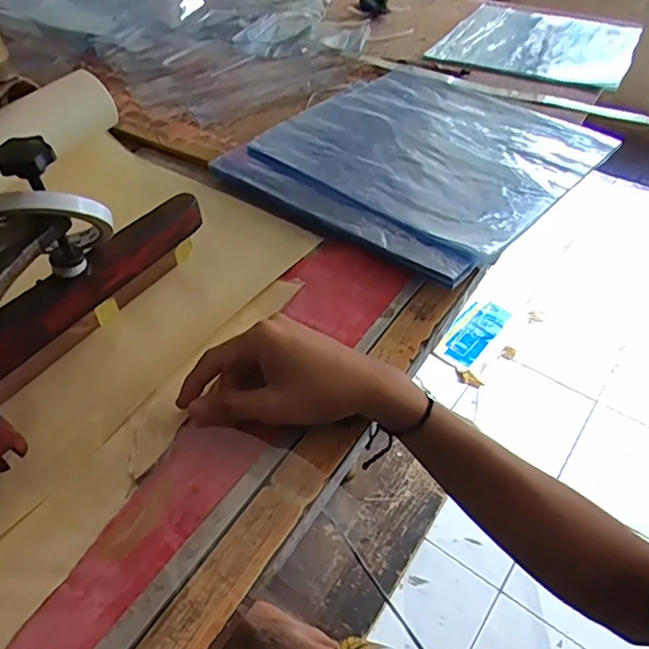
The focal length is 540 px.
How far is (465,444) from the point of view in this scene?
0.364 m

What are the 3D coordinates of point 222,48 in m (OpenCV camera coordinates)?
(-0.158, -0.428, 0.830)

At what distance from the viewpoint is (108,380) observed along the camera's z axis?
409 millimetres

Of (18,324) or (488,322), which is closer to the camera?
(18,324)

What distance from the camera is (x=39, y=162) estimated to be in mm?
327

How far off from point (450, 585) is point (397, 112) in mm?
940

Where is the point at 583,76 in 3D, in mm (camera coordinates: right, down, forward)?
(385, -370, 798)

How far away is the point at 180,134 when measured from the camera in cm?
64.9

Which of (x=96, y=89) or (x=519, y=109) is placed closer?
(x=96, y=89)

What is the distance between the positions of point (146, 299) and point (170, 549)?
0.738ft

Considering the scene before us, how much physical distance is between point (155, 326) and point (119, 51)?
542 mm

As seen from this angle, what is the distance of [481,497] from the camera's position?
0.373m

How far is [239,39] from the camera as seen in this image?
827 millimetres

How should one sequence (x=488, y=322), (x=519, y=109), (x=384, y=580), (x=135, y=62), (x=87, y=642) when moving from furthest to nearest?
(x=488, y=322) → (x=384, y=580) → (x=135, y=62) → (x=519, y=109) → (x=87, y=642)

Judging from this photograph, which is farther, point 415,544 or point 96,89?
point 415,544

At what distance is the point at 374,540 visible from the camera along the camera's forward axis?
1.174 m

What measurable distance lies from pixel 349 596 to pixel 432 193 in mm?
904

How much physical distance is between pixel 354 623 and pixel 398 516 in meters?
0.232

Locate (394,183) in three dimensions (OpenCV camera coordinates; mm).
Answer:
(70, -140, 534)

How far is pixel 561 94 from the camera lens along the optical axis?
69.9cm

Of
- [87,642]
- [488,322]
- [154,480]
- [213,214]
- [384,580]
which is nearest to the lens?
[87,642]

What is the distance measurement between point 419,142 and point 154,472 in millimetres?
439

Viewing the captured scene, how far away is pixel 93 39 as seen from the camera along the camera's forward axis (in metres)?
0.782
